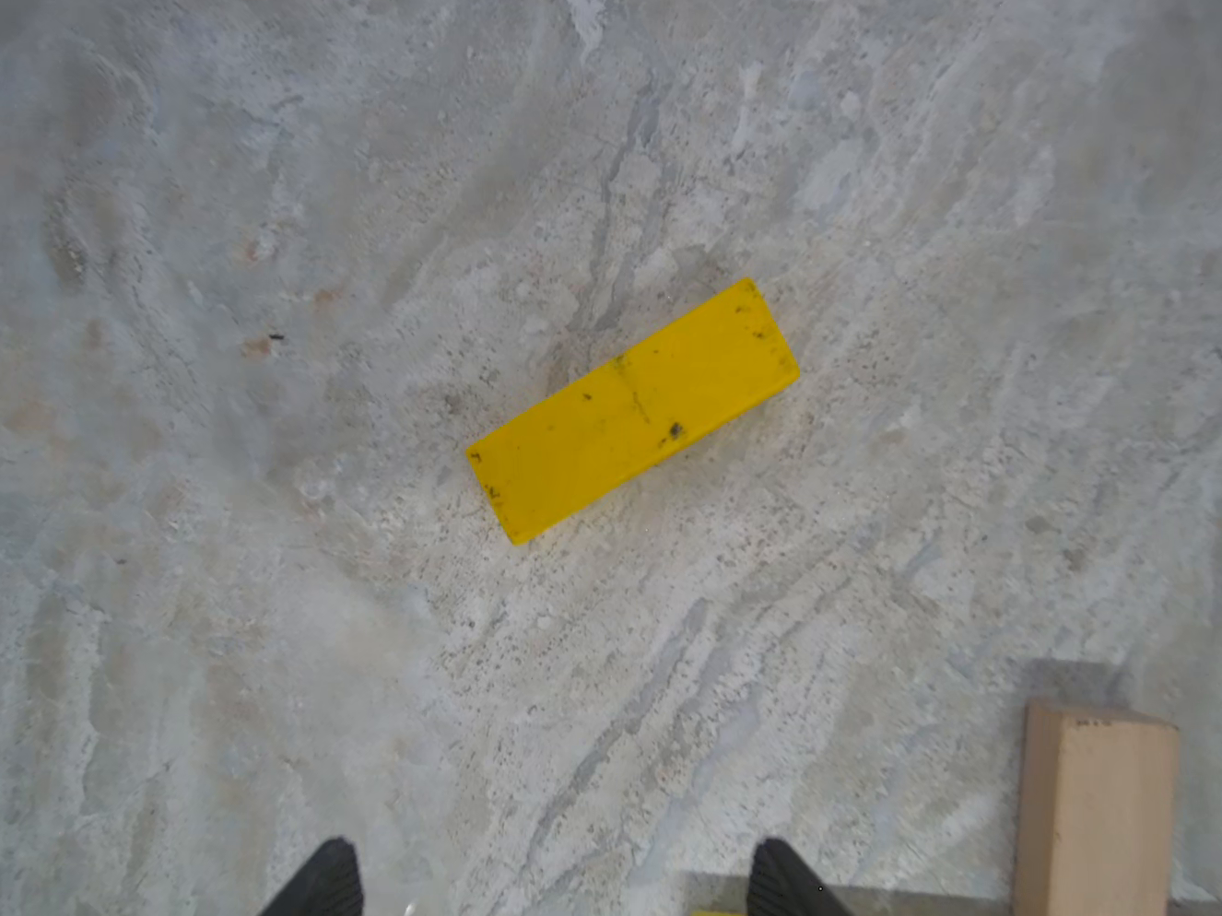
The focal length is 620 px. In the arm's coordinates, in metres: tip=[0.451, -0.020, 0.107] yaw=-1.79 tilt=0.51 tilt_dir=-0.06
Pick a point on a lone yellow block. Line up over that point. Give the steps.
Lone yellow block: at (632, 409)
Going straight down, the gripper lands at: (587, 703)
Offset right in the image ≈ 0.013 m
Offset up in the image ≈ 0.079 m
Image right, in the arm's axes = (cos(yaw), sin(yaw)) = (cos(-1.79), sin(-1.79)) = (-0.217, -0.976)
Image up, in the arm's axes = (-sin(yaw), cos(yaw)) = (0.976, -0.217)
Move = offset right × image right + offset up × image up = 0.013 × (-0.217, -0.976) + 0.079 × (0.976, -0.217) = (0.074, -0.030) m
Goal = tip + move = (0.451, -0.020) + (0.074, -0.030) = (0.525, -0.050) m
Length of the move = √(0.074² + (-0.030)²) = 0.080 m
Lined up before moving (within 0.02 m)? 0.080 ≥ 0.02, so no
